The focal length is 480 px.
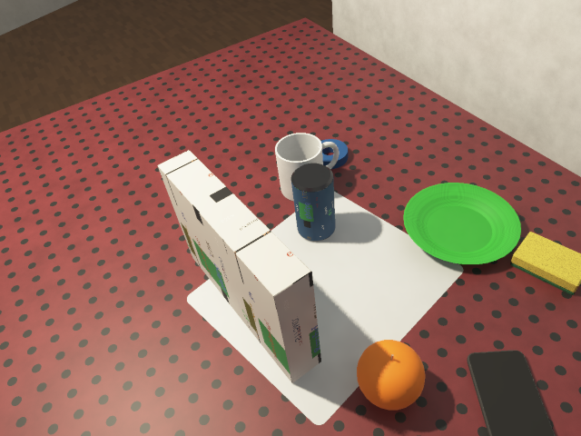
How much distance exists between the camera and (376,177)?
914 millimetres

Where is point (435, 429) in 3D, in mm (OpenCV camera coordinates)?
(177, 258, 592)

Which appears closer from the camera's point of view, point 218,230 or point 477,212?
point 218,230

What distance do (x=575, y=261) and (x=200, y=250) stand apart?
1.815ft

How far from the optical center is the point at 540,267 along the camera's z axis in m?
0.711

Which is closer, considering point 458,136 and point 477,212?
point 477,212

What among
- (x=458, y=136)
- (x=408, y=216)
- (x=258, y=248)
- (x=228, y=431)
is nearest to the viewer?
(x=258, y=248)

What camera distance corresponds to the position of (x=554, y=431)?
1.874 ft

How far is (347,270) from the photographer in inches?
30.36

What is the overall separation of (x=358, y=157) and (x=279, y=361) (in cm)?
46.5

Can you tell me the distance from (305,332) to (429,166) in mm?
476

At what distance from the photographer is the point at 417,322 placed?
695 millimetres

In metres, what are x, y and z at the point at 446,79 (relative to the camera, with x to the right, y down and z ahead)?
(0.382, -0.339, 1.189)

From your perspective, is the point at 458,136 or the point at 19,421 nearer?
the point at 19,421

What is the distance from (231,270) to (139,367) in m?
0.216

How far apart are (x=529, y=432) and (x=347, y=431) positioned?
21.4 cm

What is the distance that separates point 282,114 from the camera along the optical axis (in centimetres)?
108.6

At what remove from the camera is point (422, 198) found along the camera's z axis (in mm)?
840

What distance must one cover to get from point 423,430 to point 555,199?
1.565 ft

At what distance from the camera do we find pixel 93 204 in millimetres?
939

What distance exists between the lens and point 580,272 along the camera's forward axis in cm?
69.7

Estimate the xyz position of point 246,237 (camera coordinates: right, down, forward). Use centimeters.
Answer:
(-5.1, 2.3, 56.3)

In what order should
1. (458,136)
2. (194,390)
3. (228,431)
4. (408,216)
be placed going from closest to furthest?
(228,431)
(194,390)
(408,216)
(458,136)
